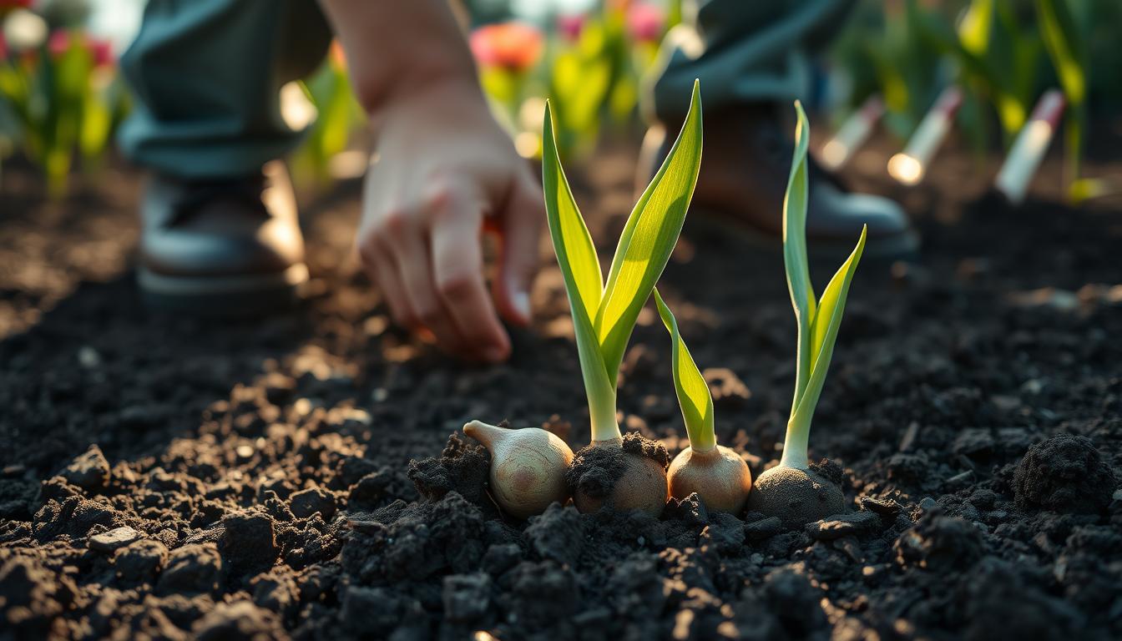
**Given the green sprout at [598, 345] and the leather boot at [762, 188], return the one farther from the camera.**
the leather boot

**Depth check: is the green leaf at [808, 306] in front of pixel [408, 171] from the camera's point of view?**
yes

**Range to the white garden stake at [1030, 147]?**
roughly 1.098 metres

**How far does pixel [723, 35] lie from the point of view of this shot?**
roughly 1.030 metres

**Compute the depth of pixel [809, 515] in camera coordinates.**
roughly 0.550 metres

